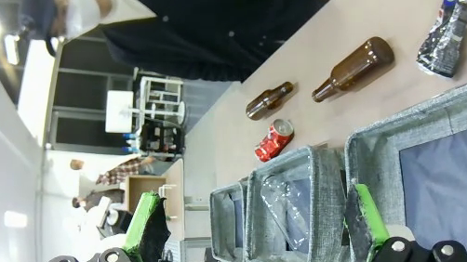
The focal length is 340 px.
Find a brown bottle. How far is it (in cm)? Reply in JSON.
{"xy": [373, 55], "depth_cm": 50.0}
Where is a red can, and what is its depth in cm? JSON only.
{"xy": [280, 135], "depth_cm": 78.1}
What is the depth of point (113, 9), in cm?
90.7
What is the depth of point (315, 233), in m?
0.502
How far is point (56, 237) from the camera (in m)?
4.384
